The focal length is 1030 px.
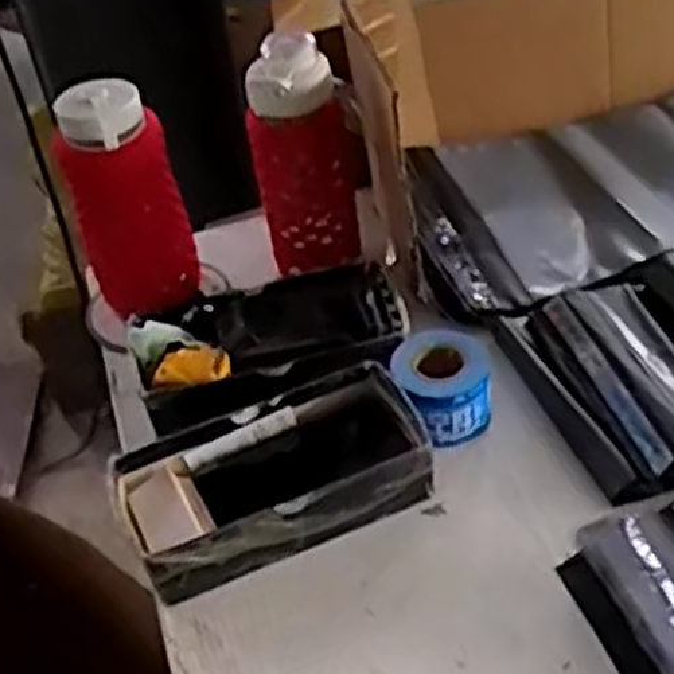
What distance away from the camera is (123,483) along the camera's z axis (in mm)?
763

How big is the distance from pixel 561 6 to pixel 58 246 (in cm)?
115.8

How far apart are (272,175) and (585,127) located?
16.20 inches

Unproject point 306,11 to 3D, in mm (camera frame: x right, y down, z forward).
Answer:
(-63, -663, 2149)

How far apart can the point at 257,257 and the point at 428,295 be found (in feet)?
0.673

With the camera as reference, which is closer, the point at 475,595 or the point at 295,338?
the point at 475,595

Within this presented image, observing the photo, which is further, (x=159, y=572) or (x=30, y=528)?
(x=30, y=528)

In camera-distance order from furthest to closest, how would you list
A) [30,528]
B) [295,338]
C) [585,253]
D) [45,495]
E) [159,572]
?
[45,495]
[30,528]
[585,253]
[295,338]
[159,572]

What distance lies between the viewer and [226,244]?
3.351 feet

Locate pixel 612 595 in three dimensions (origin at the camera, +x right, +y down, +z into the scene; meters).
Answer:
(0.176, 0.165, 0.651)

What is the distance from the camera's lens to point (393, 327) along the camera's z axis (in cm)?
83.4

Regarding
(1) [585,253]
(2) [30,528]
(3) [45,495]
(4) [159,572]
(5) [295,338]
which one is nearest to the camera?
(4) [159,572]

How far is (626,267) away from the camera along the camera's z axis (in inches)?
36.47

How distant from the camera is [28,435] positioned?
2.107 meters

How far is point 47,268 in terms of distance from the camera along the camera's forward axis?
200.4 cm

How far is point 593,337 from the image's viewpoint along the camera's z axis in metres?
0.845

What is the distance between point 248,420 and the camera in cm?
78.6

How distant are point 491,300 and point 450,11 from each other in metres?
0.321

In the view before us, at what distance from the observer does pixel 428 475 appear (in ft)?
2.475

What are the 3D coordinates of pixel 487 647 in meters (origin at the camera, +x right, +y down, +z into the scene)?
(0.099, 0.204, 0.668)

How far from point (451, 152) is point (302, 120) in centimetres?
24.7

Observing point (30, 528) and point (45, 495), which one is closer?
point (30, 528)

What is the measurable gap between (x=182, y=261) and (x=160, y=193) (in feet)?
0.253
